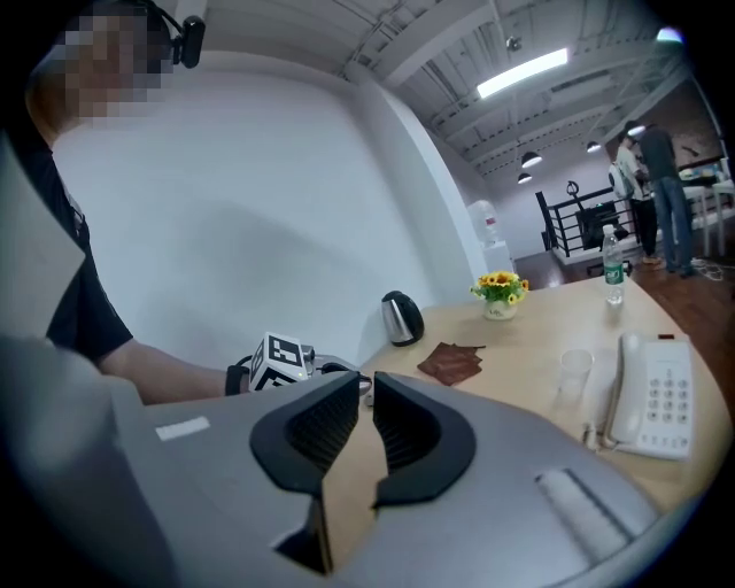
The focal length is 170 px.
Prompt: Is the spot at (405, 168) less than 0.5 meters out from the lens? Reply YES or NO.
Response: NO

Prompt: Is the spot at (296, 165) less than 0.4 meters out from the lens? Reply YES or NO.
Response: NO

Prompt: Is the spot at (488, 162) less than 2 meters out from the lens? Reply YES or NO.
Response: NO

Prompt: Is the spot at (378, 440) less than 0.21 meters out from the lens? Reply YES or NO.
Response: NO

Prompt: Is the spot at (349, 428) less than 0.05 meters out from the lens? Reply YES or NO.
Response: NO

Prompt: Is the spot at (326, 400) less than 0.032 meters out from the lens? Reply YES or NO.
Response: NO

